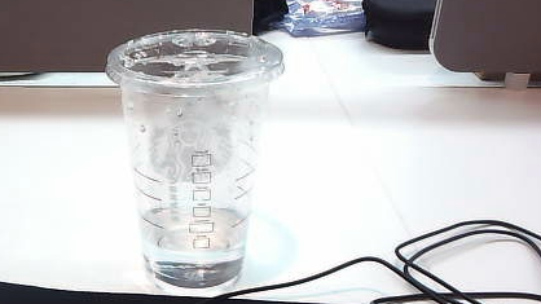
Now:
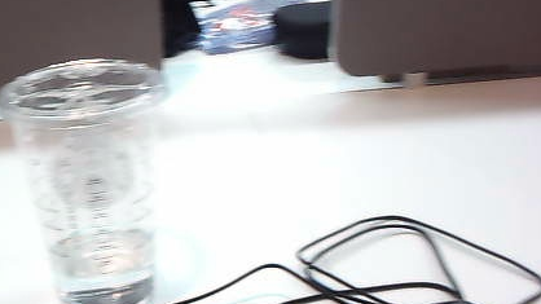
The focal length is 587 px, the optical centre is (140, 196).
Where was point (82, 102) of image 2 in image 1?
[195, 71]
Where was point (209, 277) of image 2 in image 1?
[299, 264]
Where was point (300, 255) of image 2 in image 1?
[399, 252]
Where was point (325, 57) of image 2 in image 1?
[424, 49]
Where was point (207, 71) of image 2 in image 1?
[295, 53]
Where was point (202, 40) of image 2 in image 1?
[289, 21]
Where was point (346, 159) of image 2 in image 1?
[443, 157]
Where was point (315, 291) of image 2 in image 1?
[415, 290]
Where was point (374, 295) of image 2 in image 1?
[479, 301]
